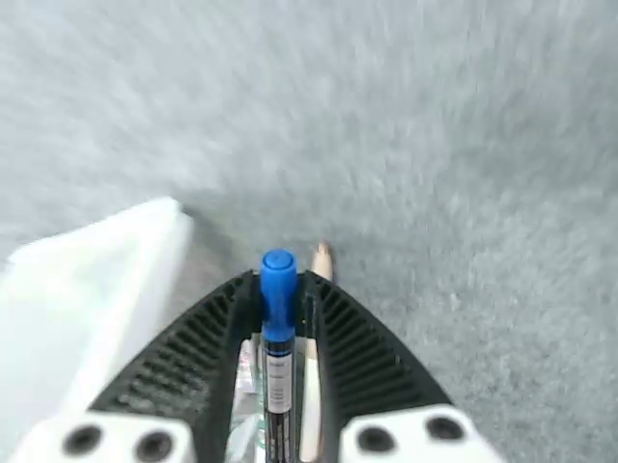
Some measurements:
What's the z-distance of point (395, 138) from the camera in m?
approximately 0.239 meters
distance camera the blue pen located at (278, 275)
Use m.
approximately 0.124 meters
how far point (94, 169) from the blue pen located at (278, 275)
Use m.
approximately 0.202 meters
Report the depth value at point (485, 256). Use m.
approximately 0.236 meters
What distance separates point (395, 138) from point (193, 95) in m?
approximately 0.120 meters
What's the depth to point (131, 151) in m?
approximately 0.270 meters
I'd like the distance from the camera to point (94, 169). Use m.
approximately 0.276 meters
